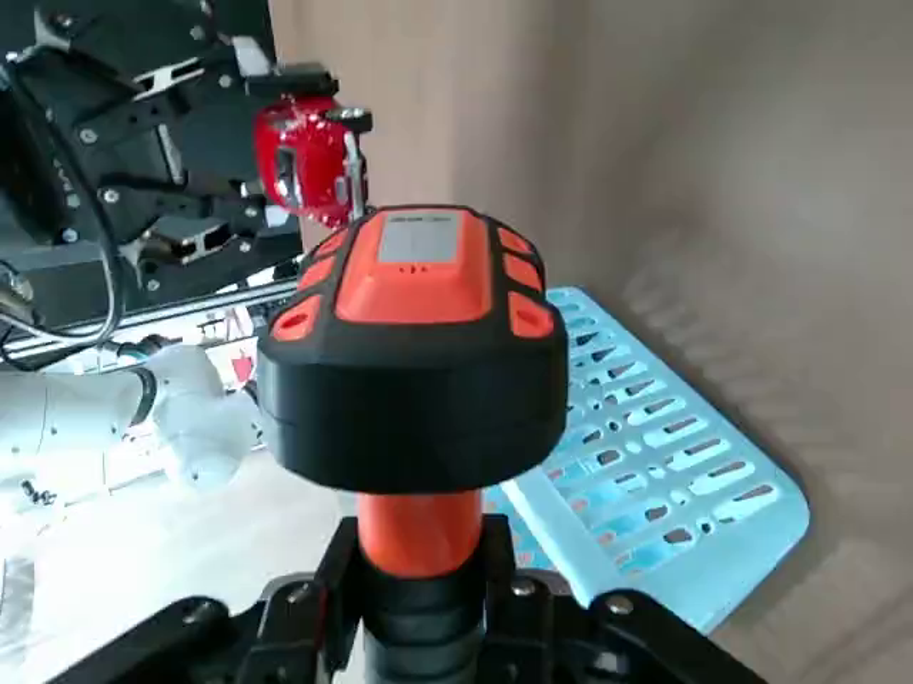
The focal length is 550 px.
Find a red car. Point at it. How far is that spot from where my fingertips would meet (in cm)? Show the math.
Where the fingertips would meet: at (428, 537), depth ≈ 15.6 cm
Red car: at (305, 136), depth ≈ 28.6 cm
Forward = object depth - fingertip depth = 28.6 - 15.6 = 13.0 cm
Right of the fingertips ≈ -7.1 cm
Down from the fingertips ≈ -16.3 cm
Total distance = √(forward² + right² + down²) = √(13.0² + (-7.1)² + (-16.3)²) = 22.0 cm
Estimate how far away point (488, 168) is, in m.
0.556
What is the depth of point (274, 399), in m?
0.109
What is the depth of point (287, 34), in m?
1.091
